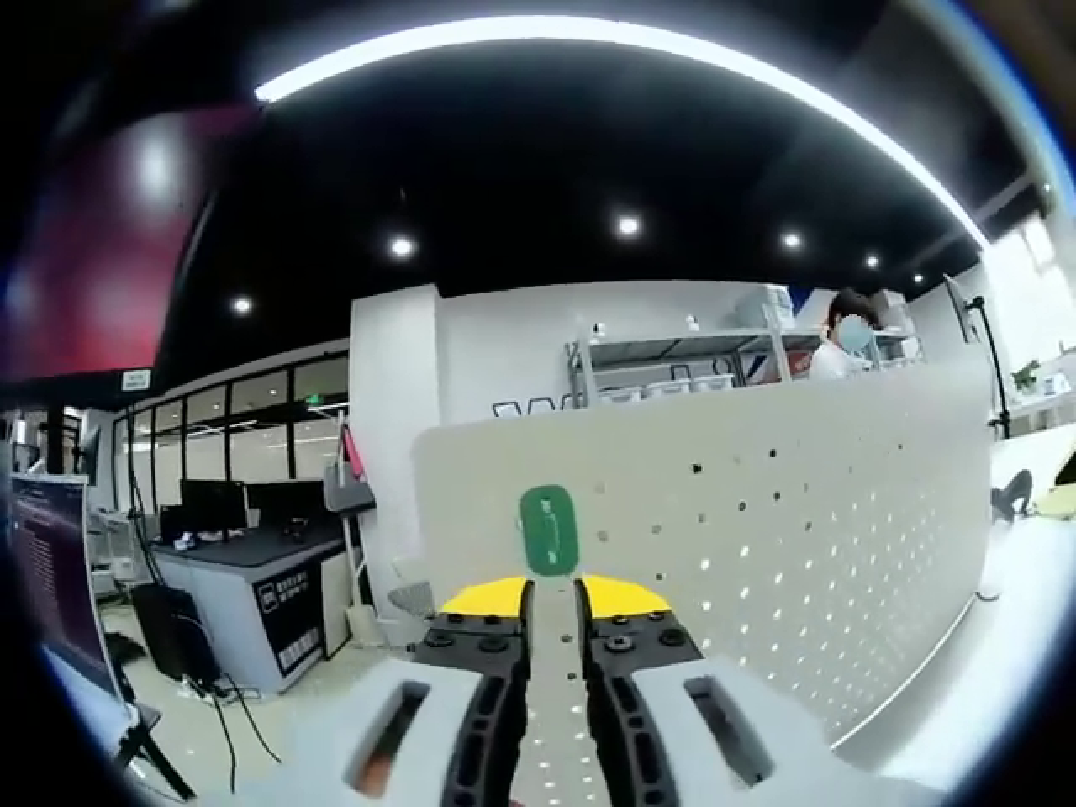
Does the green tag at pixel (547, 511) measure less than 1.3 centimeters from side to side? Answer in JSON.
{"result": false}
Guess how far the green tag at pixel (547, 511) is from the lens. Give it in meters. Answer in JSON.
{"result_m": 0.162}
